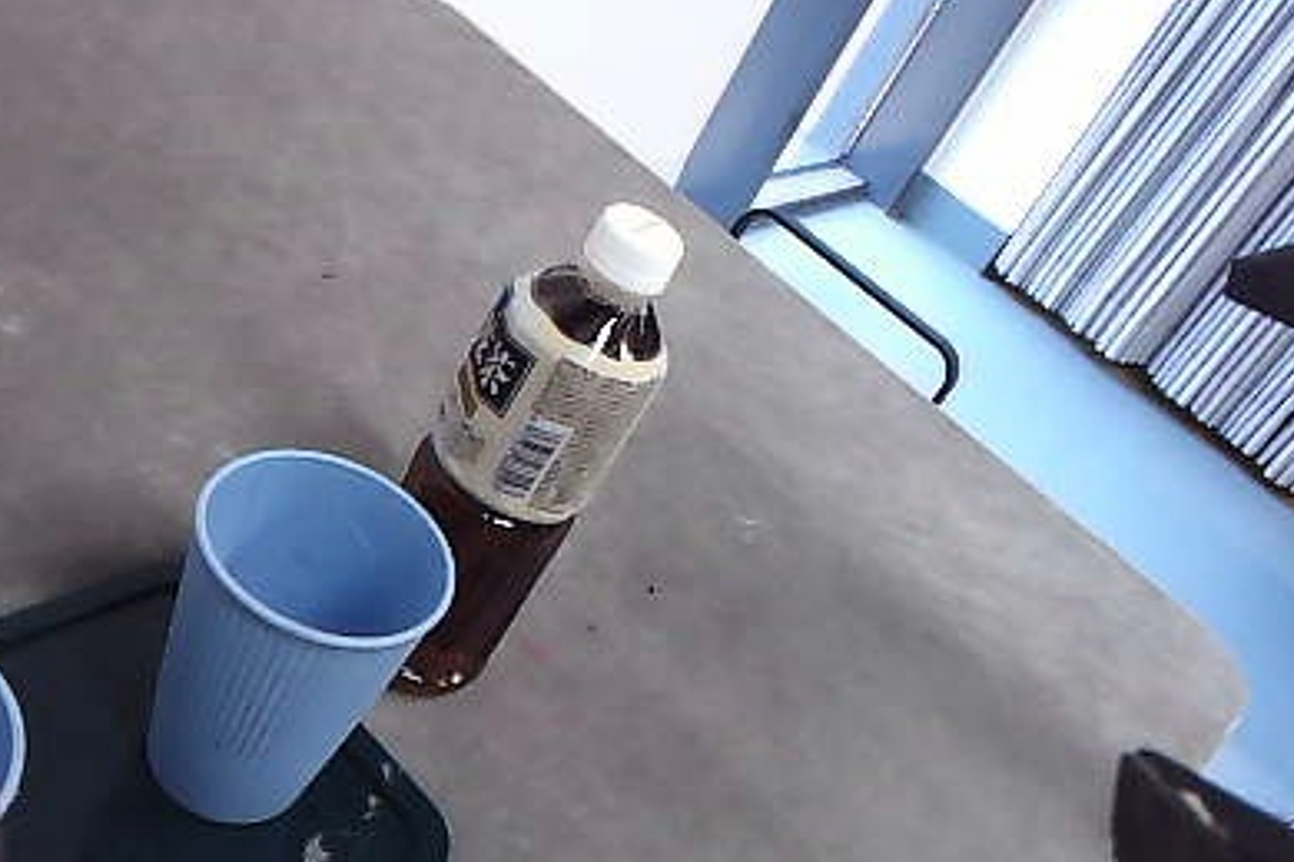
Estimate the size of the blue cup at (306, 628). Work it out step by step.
True size ≈ 12.3 cm
Opposite edges: (266, 818), (343, 461)
Size in the image = √((343 - 266)² + (818 - 461)²) = 365 px
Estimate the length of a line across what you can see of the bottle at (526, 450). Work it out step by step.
True size ≈ 6.3 cm
Opposite edges: (445, 402), (593, 490)
Size in the image = √((593 - 445)² + (490 - 402)²) = 172 px
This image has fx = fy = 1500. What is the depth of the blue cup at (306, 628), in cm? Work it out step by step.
Distance = focal length × true size / size in the image = 1500 × 12.3 / 365 = 50.5 cm
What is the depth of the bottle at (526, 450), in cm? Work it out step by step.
Distance = focal length × true size / size in the image = 1500 × 6.3 / 172 = 54.9 cm
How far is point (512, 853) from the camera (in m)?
0.561
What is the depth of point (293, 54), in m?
0.997
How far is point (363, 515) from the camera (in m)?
0.506
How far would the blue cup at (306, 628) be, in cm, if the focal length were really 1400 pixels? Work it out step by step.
Distance = focal length × true size / size in the image = 1400 × 12.3 / 365 = 47.2 cm
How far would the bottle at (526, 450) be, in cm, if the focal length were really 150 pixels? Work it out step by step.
Distance = focal length × true size / size in the image = 150 × 6.3 / 172 = 5.5 cm
